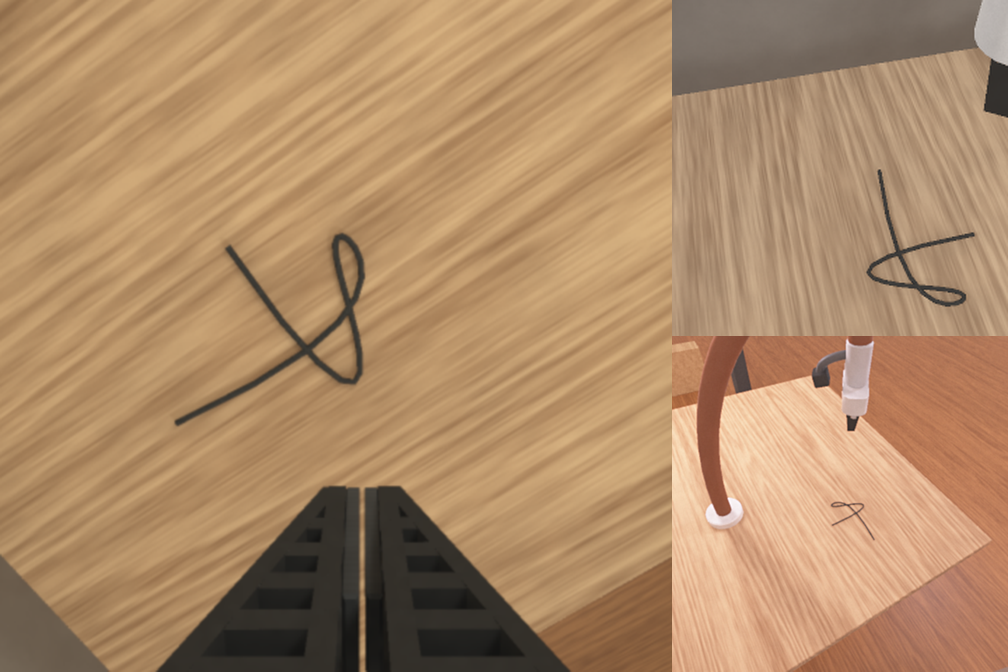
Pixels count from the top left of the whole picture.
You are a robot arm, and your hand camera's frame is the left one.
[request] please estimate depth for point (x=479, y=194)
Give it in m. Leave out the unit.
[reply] 0.345
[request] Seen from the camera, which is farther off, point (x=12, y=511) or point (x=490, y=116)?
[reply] point (x=12, y=511)
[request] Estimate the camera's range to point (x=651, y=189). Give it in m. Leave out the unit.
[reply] 0.345
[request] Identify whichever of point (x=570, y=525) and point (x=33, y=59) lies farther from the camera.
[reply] point (x=570, y=525)
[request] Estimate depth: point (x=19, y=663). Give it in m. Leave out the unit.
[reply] 0.689
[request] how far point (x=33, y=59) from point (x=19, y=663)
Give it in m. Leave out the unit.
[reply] 0.668
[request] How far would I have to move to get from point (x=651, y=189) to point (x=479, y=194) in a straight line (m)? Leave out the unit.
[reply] 0.103
